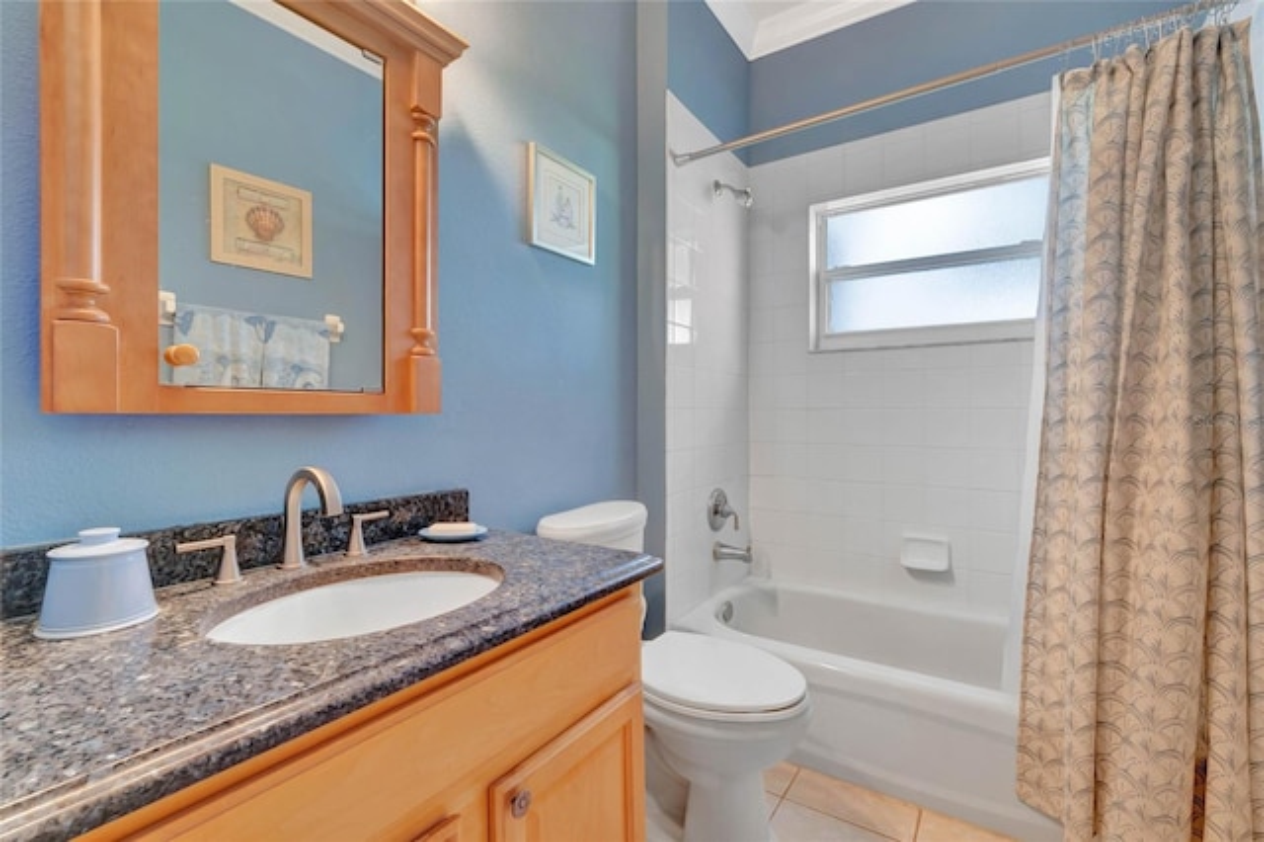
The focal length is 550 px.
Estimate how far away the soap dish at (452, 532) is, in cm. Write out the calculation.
Edge pixels: (418, 532), (488, 532)
True span ≈ 14.2 cm
Apparent span = 488 − 418 = 70 px
Depth = focal length × true span / apparent span = 550 × 14.2 / 70 = 111.6 cm
